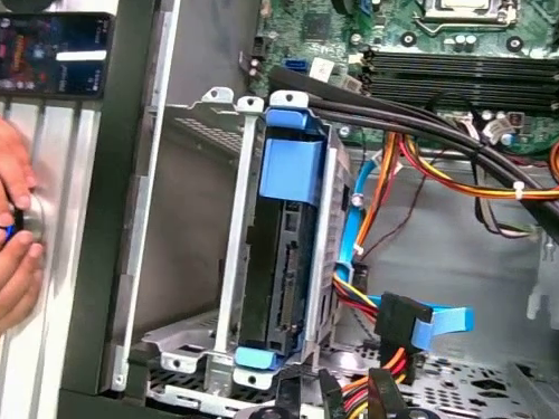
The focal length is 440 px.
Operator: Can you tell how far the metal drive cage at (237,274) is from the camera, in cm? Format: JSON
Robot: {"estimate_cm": 20.4}
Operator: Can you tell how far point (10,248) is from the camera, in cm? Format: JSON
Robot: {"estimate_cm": 39.4}
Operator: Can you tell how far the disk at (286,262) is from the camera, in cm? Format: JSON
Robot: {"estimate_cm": 19.9}
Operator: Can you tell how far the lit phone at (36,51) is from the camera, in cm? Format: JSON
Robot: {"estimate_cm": 42.8}
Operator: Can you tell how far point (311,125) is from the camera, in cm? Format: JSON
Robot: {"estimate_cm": 20.1}
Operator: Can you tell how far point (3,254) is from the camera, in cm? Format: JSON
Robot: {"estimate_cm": 39.1}
